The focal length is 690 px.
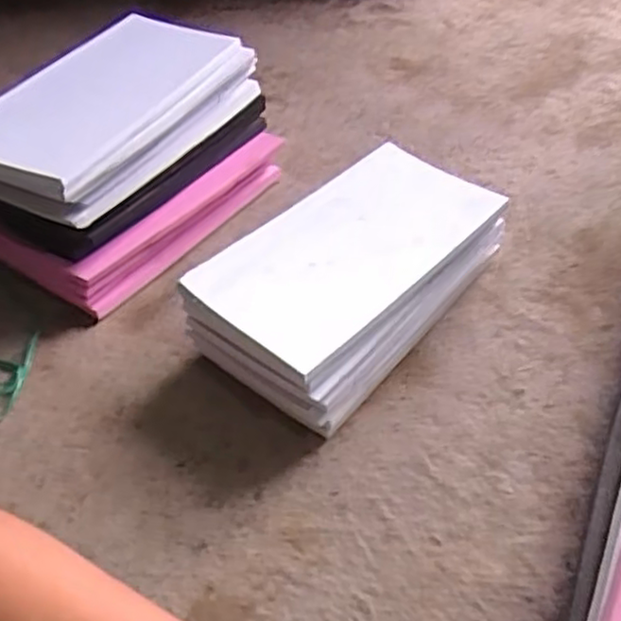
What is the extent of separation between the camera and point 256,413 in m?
0.600

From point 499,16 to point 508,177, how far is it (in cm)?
47.8

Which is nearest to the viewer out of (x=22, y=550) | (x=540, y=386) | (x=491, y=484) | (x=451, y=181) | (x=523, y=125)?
(x=22, y=550)

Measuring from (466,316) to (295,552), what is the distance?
277 mm

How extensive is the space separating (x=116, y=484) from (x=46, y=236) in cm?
25.6

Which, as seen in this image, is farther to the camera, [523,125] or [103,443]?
[523,125]

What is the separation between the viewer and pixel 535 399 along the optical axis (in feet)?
1.951

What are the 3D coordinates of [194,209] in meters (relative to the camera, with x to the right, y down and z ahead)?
(-0.124, -0.109, 0.738)

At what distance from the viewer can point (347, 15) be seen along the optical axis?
1122mm

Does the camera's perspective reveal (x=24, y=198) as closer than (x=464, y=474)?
No

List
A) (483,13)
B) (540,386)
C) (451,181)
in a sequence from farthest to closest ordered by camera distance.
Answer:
(483,13) > (451,181) > (540,386)

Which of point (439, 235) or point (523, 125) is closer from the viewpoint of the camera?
point (439, 235)

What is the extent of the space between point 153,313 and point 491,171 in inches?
17.26

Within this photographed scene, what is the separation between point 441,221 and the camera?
62.7 centimetres

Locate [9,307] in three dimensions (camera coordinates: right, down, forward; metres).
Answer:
(-0.303, -0.003, 0.710)

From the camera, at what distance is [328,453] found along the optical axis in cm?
56.5

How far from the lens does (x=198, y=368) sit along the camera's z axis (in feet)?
2.056

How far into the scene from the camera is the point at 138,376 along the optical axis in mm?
627

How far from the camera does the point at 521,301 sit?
0.680 metres

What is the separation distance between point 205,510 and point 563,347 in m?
0.353

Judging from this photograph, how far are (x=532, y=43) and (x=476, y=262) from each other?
581 millimetres

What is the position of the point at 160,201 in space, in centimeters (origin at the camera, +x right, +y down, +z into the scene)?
(-15.3, -11.1, 70.4)

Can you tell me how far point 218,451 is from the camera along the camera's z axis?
0.575 metres
